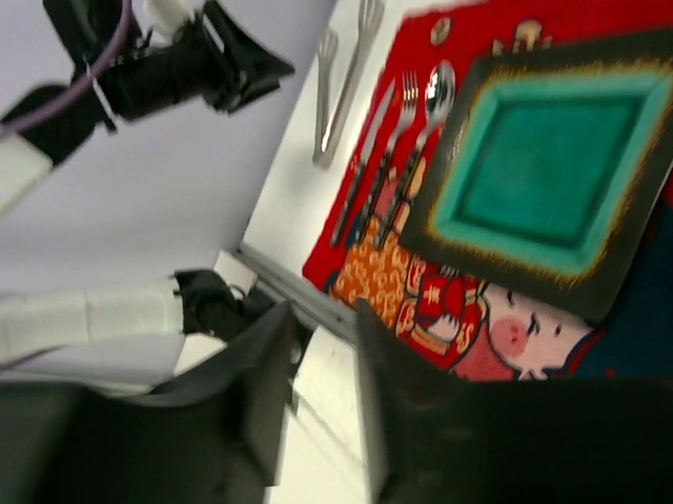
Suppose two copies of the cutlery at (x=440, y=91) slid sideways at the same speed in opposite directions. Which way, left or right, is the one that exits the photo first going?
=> Right
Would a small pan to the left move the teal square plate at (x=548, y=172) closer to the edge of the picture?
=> Yes
